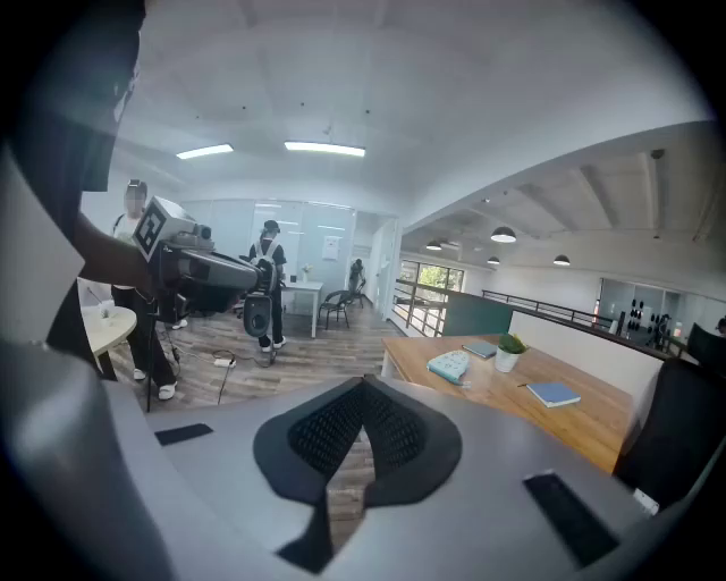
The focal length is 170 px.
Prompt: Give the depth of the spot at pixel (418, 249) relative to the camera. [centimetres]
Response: It's roughly 520.4cm from the lens.

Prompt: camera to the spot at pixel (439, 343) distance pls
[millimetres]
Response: That's 901mm.

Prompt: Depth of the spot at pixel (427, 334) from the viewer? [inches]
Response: I'd say 105.3in.

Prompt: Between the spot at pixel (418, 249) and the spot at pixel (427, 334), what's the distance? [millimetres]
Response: Estimated: 3326mm.

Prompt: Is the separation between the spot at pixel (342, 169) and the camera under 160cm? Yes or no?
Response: no

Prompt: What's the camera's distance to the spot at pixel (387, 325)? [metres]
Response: 3.524m from the camera.

